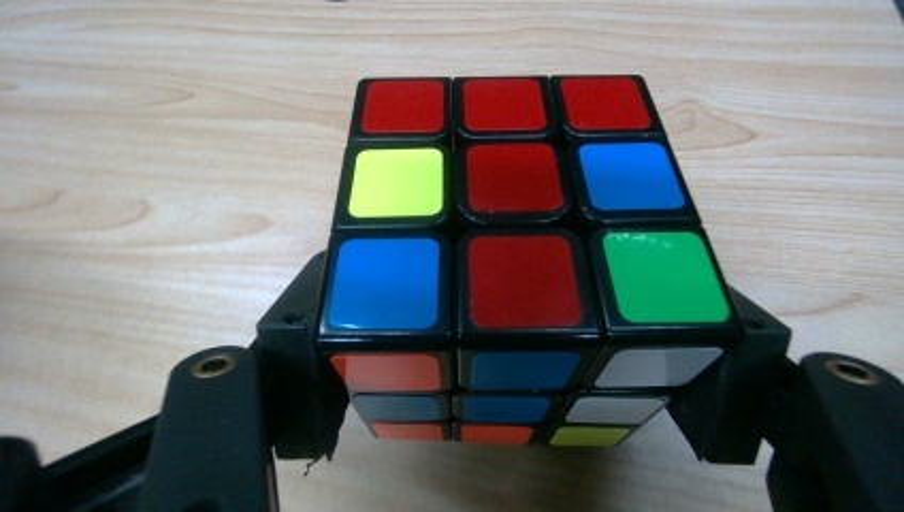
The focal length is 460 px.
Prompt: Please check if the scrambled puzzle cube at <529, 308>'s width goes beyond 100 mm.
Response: Nope

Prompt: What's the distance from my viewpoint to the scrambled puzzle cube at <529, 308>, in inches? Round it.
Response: 2 in

